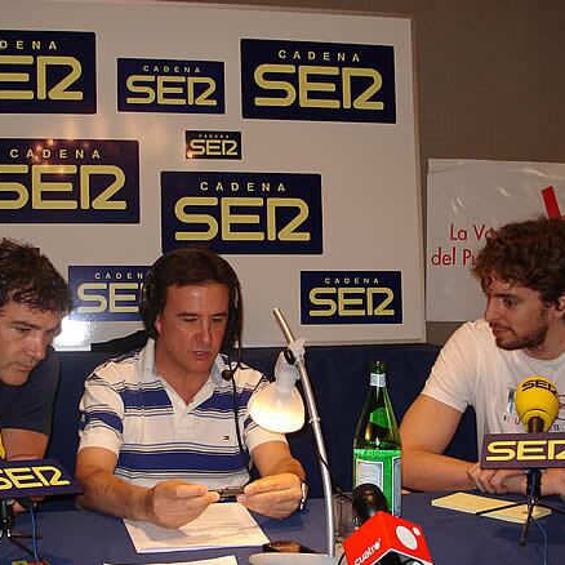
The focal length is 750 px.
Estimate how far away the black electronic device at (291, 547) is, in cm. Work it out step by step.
Opposite edges: (262, 550), (314, 551)
Physical size parallel to the image plane ≈ 10.5 cm
Apparent size = √((314 - 262)² + (551 - 550)²) = 52 px
Distance from the camera = focal length × physical size / apparent size = 750 × 10.5 / 52 = 151.4 cm
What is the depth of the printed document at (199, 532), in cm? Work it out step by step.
Opposite edges: (127, 532), (259, 525)
Physical size parallel to the image plane ≈ 28.6 cm
Apparent size = √((259 - 127)² + (532 - 525)²) = 132 px
Distance from the camera = focal length × physical size / apparent size = 750 × 28.6 / 132 = 162.5 cm
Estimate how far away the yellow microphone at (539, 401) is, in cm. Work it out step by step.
Opposite edges: (537, 376), (537, 433)
Physical size parallel to the image plane ≈ 13.8 cm
Apparent size = 433 - 376 = 57 px
Distance from the camera = focal length × physical size / apparent size = 750 × 13.8 / 57 = 181.6 cm
